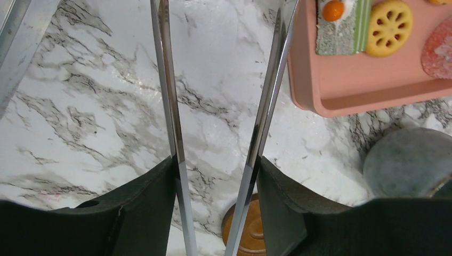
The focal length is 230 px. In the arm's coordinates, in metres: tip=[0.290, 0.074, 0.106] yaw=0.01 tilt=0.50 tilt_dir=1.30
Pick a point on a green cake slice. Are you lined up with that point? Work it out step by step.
Green cake slice: at (338, 26)
Spot straight below the gripper: (206, 114)
Gap right in the picture: about 0.090 m
Gap up in the picture: about 0.081 m
Picture right, in the arm's axes = (cos(yaw), sin(yaw)) = (cos(0.01), sin(0.01)) = (1.000, 0.010)
Picture up, in the arm's axes = (-sin(yaw), cos(yaw)) = (-0.010, 1.000)
Move = gap right * picture right + gap up * picture up = 0.090 * (1.000, 0.010) + 0.081 * (-0.010, 1.000) = (0.089, 0.082) m
Target = tip + move = (0.290, 0.074) + (0.089, 0.082) = (0.379, 0.156) m
Length of the move = sqrt(0.089^2 + 0.082^2) = 0.121 m
Lined up (within 0.02 m)? 0.121 >= 0.02, so no
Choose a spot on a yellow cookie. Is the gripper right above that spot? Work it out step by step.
Yellow cookie: at (391, 21)
Spot straight below the gripper: (206, 114)
Gap right in the picture: about 0.153 m
Gap up in the picture: about 0.085 m
Picture right, in the arm's axes = (cos(yaw), sin(yaw)) = (cos(0.01), sin(0.01)) = (1.000, 0.010)
Picture up, in the arm's axes = (-sin(yaw), cos(yaw)) = (-0.010, 1.000)
Move = gap right * picture right + gap up * picture up = 0.153 * (1.000, 0.010) + 0.085 * (-0.010, 1.000) = (0.152, 0.087) m
Target = tip + move = (0.290, 0.074) + (0.152, 0.087) = (0.442, 0.161) m
Length of the move = sqrt(0.152^2 + 0.087^2) = 0.175 m
Lined up (within 0.02 m)? 0.175 >= 0.02, so no
